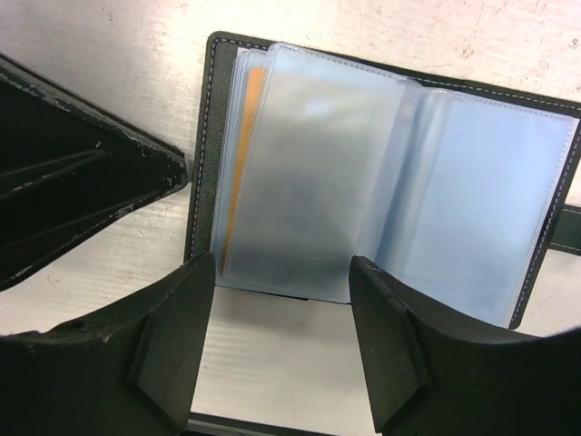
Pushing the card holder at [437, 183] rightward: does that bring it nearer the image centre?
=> no
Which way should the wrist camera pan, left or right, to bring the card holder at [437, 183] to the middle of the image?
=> right
